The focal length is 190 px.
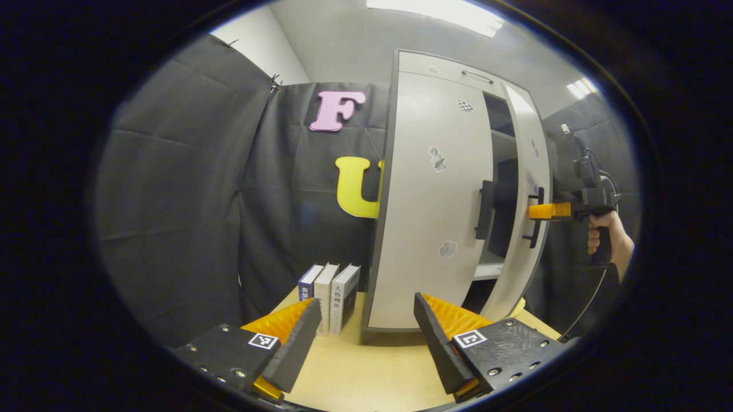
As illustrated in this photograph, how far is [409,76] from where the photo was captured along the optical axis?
15.29 inches

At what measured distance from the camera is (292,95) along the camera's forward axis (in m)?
0.90

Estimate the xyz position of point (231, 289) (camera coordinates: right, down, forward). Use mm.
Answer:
(-715, 492, 690)

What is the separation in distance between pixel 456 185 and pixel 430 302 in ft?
1.16

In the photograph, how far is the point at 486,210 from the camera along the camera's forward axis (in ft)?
1.19

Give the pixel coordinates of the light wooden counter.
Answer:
(366,372)

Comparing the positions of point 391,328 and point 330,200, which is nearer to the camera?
point 391,328

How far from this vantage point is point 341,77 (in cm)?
203.9

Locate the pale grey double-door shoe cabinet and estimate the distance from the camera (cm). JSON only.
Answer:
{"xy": [435, 189], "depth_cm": 40.3}

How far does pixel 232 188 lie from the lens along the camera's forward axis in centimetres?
74.7

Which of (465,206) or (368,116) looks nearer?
(465,206)

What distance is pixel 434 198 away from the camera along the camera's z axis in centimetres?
40.5

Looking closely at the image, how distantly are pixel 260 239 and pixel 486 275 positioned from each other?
1.06 m

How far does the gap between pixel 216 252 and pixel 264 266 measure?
1.027ft

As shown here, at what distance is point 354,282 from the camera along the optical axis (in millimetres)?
633

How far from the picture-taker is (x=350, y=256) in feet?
3.02

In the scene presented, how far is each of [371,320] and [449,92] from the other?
0.79m

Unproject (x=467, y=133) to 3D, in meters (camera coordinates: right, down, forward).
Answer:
(0.269, -0.222, 0.387)

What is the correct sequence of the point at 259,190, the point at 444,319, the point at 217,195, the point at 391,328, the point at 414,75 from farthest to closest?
the point at 259,190 > the point at 217,195 > the point at 391,328 > the point at 414,75 > the point at 444,319
